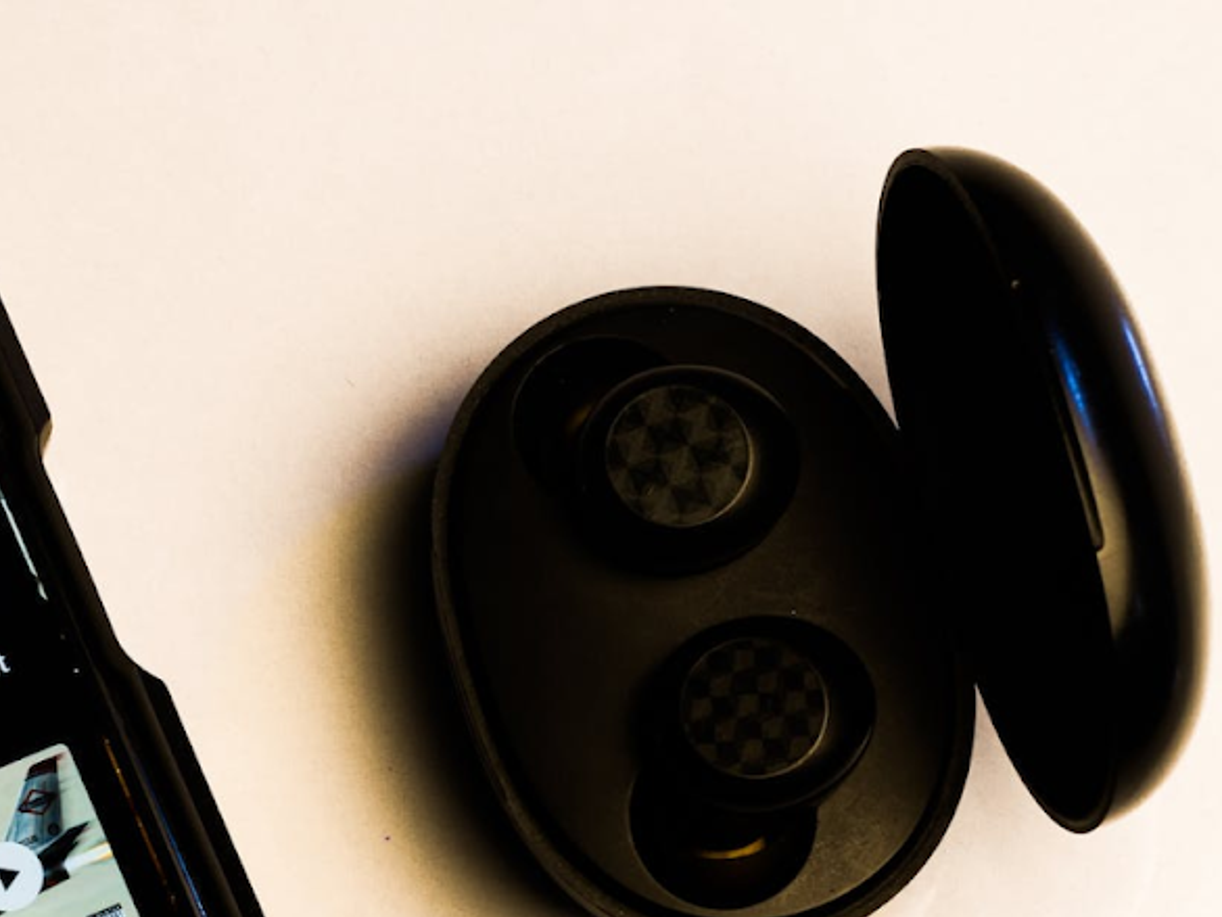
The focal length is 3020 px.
How distant is the black phone case at x=161, y=788 from the open case lid at x=1043, y=479, in meters? Format: JSON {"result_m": 0.079}
At what distance from the camera does the open case lid appear, in meters? Format: JSON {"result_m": 0.251}
how far away is the black phone case at x=161, y=788 from the camera in this shot
(in meters) Format: JSON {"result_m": 0.262}
Quick check: how far is the surface at x=456, y=569 from the surface at x=487, y=452, in meters? Format: JSON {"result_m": 0.010}
